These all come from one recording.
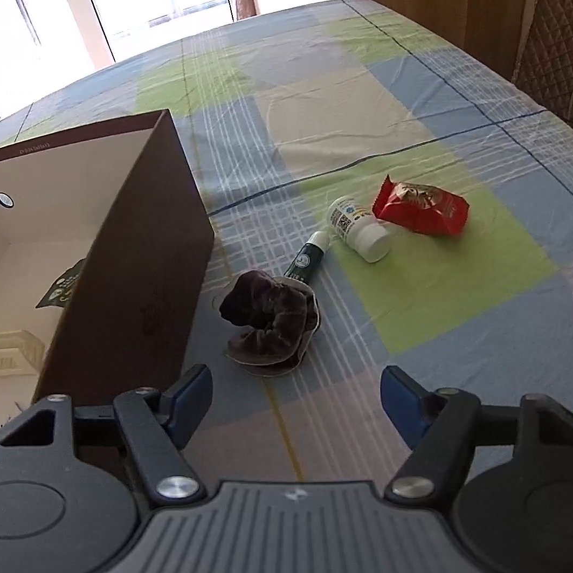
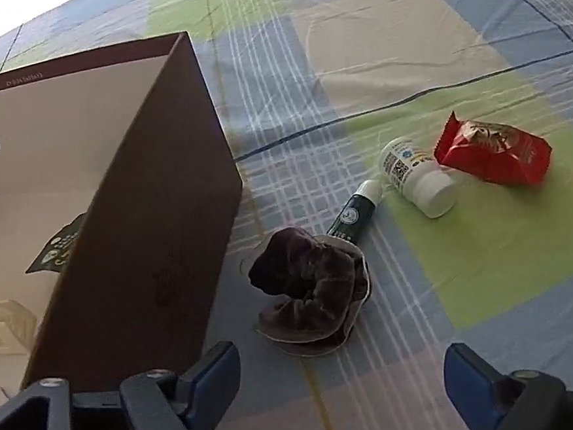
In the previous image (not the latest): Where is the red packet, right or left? Right.
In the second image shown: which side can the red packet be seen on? Right.
